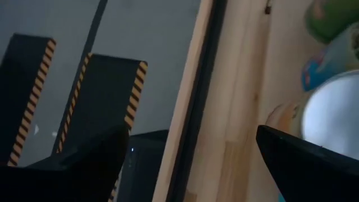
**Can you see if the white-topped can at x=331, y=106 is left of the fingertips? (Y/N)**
N

